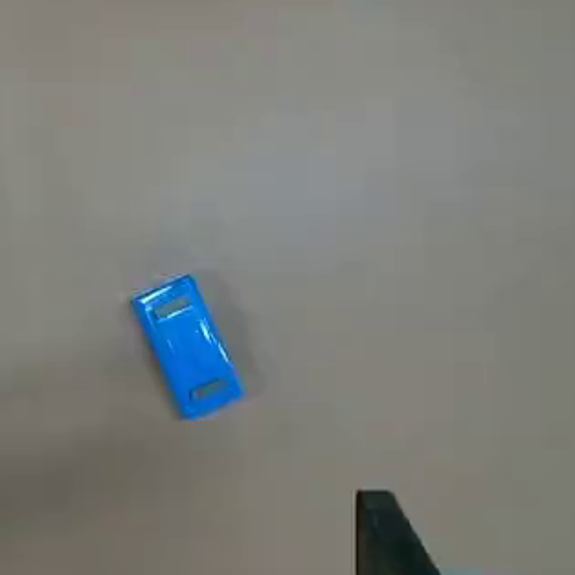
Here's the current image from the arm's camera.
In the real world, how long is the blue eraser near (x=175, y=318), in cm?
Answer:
11.0
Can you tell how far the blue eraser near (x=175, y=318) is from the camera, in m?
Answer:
0.564
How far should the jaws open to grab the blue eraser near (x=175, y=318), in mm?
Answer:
52
